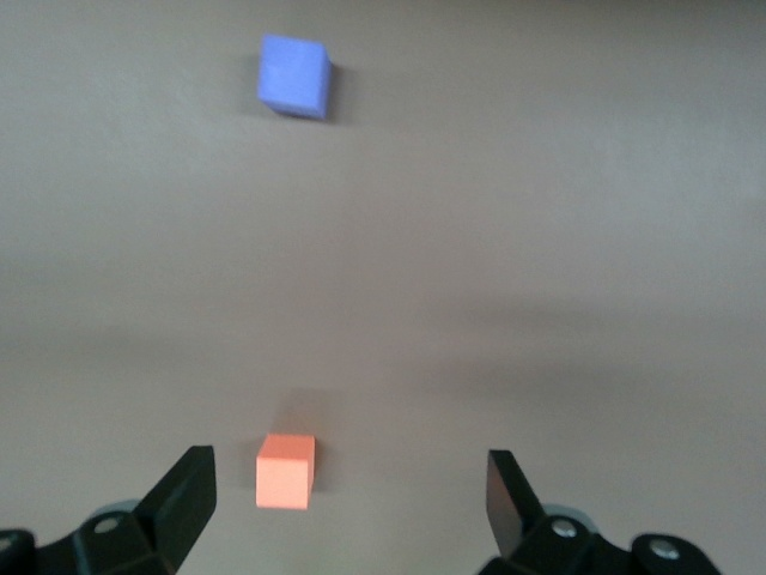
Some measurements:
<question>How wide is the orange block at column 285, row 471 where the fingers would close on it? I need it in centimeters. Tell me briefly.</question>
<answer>Something like 6.9 centimetres.</answer>
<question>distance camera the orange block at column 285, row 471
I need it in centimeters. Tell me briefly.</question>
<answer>Roughly 54.1 centimetres from the viewpoint.</answer>
